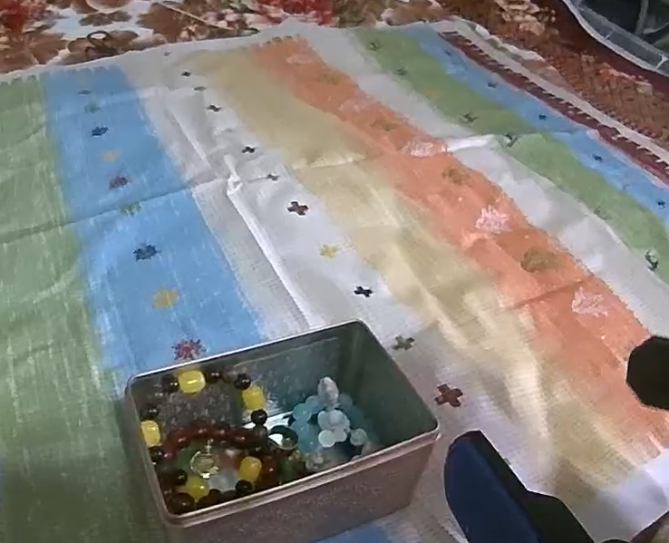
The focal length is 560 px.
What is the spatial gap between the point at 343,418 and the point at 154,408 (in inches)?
4.52

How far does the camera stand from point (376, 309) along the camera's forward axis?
0.416 m

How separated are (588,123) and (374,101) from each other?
34.9cm

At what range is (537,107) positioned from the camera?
800 mm

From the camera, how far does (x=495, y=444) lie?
326 millimetres

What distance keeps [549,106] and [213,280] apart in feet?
2.114

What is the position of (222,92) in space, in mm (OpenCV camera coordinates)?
(-138, -232, 684)

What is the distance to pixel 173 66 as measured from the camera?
74.3 centimetres

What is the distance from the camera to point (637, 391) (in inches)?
4.73

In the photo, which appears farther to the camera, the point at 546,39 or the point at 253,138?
the point at 546,39

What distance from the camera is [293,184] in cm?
53.2

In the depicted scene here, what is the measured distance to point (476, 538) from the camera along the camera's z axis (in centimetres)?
9.7

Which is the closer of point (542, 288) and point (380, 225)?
point (542, 288)

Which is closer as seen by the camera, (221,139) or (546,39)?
(221,139)

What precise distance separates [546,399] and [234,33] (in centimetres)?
76.6

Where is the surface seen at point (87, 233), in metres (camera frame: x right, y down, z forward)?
(-0.214, -0.035, 0.453)

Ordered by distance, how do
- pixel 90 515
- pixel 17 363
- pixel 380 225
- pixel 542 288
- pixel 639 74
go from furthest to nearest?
pixel 639 74, pixel 380 225, pixel 542 288, pixel 17 363, pixel 90 515

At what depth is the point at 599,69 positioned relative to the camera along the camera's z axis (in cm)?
99.9

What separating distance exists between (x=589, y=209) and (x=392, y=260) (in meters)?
0.270

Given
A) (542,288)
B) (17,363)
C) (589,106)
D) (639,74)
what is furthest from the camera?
(639,74)

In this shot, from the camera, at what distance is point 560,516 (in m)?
0.083

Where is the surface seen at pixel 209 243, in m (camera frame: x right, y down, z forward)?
(-0.104, -0.024, 0.457)

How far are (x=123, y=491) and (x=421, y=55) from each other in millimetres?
823
